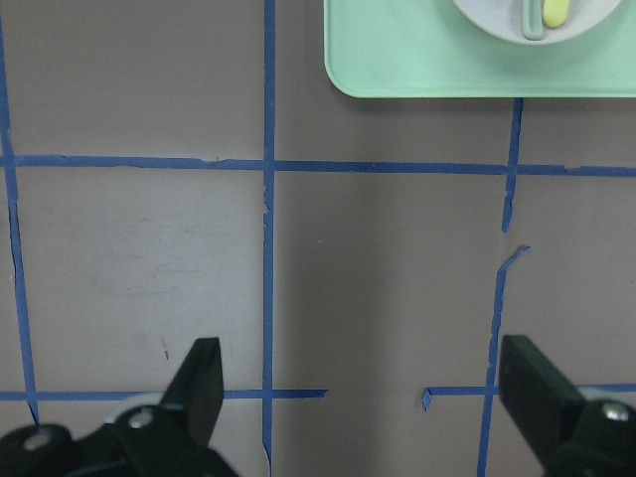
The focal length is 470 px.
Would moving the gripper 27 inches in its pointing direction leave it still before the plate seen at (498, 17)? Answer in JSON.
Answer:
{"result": false}
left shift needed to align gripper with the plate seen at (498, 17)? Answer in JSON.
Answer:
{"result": false}
